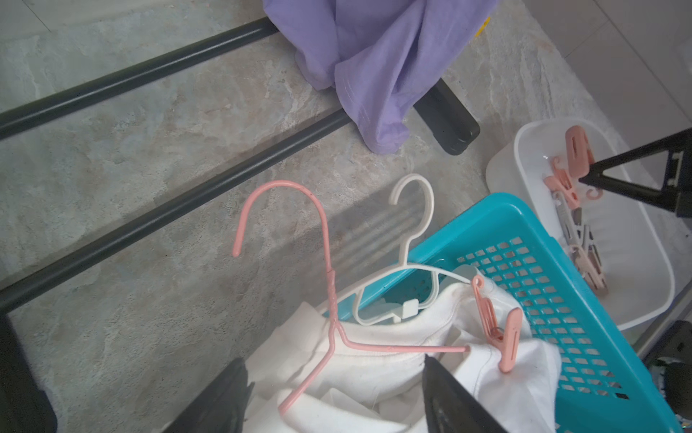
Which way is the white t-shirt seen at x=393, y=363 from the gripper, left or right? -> right
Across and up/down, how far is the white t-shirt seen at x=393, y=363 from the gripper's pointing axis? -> 4.3 cm right, then 8.0 cm down
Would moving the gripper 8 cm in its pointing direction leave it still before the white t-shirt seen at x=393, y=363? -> no
